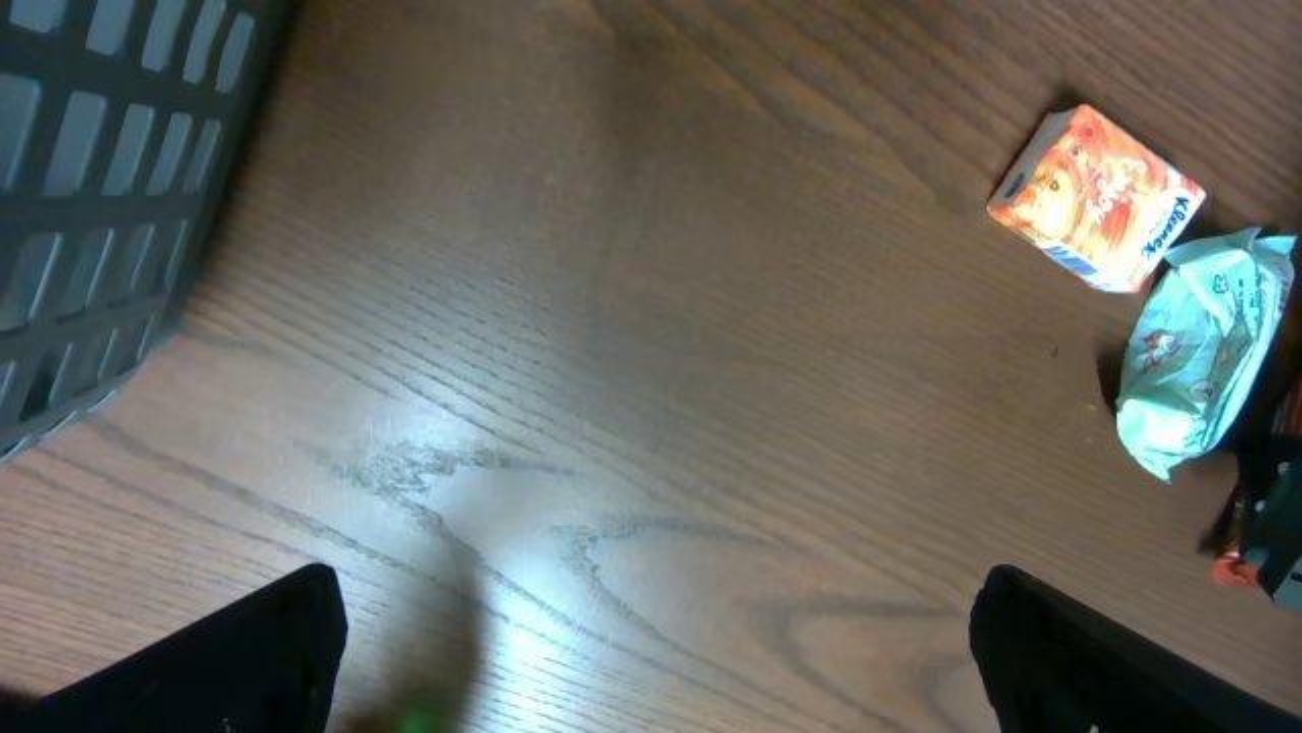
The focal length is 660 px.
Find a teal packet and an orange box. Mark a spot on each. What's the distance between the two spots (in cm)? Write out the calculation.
Teal packet: at (1213, 312), depth ≈ 30.3 cm
Orange box: at (1095, 200), depth ≈ 27.9 cm
Offset in the image plane ≈ 8.5 cm
Depth offset = 30.3 - 27.9 = 2.4 cm
Straight-line distance = sqrt(offset in the image plane^2 + depth offset^2) = sqrt(8.5^2 + 2.4^2) = 8.8 cm
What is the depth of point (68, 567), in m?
0.291
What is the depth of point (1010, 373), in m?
0.326
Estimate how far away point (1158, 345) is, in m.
0.316
